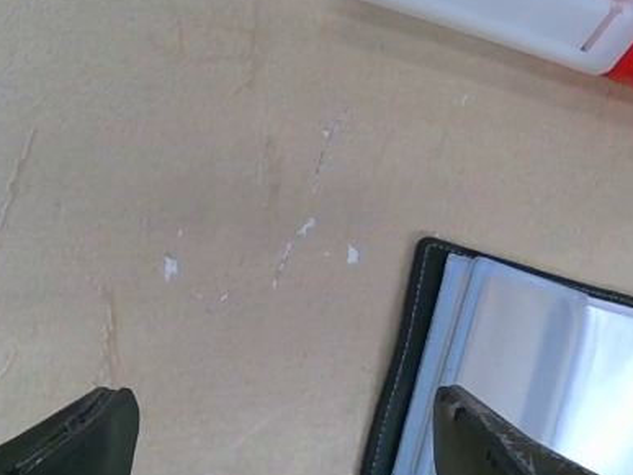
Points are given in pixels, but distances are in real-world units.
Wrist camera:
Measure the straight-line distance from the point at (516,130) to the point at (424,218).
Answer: 2.3 inches
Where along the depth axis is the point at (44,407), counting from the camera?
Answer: 9.4 inches
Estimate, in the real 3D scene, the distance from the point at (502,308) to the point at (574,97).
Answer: 4.0 inches
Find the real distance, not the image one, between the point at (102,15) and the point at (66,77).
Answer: 1.0 inches
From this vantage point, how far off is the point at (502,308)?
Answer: 11.4 inches
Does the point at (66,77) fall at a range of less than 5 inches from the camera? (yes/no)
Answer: no
